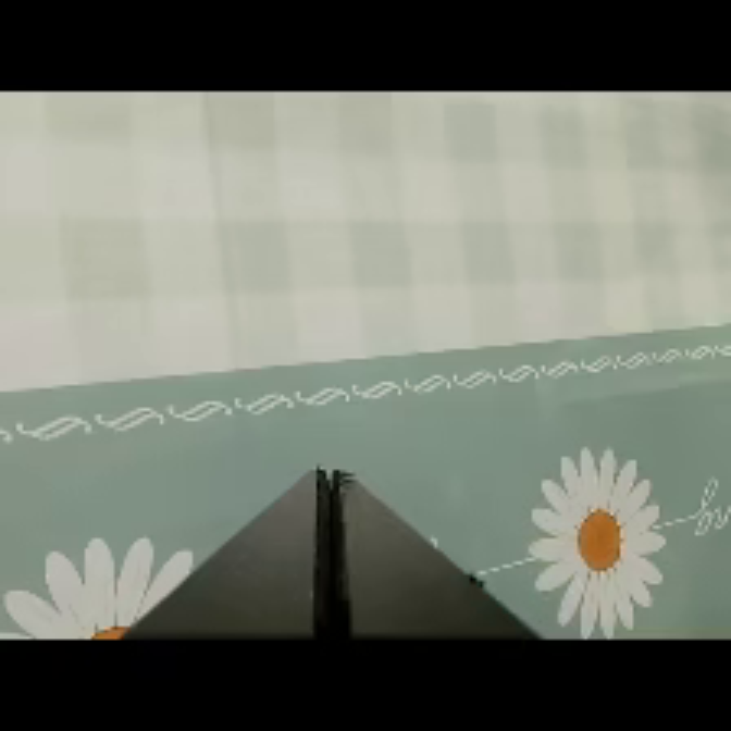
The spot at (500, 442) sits 19 inches from the camera.
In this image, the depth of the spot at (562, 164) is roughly 20 inches.
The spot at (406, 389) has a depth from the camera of 18 inches.
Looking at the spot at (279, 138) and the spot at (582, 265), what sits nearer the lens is the spot at (279, 138).
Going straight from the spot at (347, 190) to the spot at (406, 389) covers 5 inches.
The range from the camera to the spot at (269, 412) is 16 inches.
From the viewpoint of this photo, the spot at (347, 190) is 17 inches away.
